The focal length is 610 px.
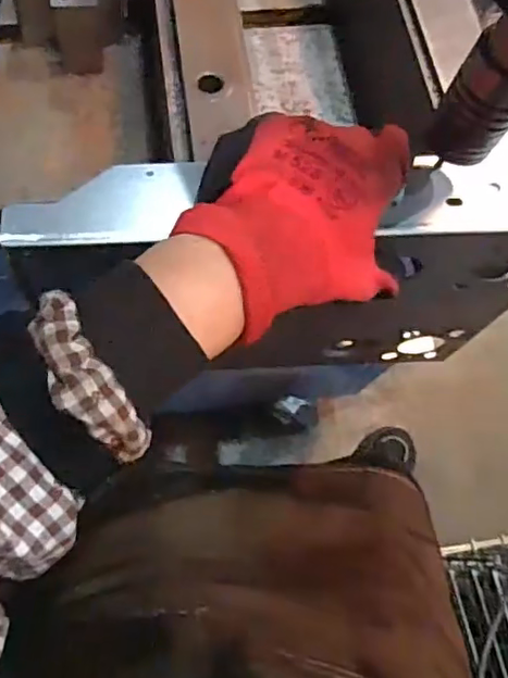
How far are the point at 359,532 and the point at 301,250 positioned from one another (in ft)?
1.302

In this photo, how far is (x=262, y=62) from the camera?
17.47 inches

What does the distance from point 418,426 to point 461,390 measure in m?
0.134

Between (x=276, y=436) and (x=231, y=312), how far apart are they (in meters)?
0.944

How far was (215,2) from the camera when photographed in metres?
0.352

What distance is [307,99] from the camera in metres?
0.432

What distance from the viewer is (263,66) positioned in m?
0.443

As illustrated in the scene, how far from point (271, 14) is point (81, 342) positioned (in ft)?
1.132

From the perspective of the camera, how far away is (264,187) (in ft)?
0.872

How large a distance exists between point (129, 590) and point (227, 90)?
1.234 ft

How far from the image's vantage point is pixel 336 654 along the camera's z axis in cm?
48.0

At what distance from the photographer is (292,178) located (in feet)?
0.881

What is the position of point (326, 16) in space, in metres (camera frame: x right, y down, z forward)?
(0.055, -0.246, 0.460)

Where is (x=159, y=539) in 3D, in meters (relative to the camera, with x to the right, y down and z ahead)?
(-0.083, 0.170, 0.530)

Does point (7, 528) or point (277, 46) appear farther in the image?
point (277, 46)

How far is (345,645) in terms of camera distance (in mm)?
491

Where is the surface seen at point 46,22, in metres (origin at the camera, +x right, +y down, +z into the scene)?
(-0.144, -0.221, 0.395)

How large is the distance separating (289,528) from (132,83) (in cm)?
40.5

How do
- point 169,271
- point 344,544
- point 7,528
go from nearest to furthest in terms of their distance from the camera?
point 7,528 → point 169,271 → point 344,544

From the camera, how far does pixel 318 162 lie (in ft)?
0.899

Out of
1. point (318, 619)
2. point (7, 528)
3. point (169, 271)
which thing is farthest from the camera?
point (318, 619)

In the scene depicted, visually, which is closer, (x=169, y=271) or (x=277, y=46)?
(x=169, y=271)

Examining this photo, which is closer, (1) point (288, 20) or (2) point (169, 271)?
(2) point (169, 271)
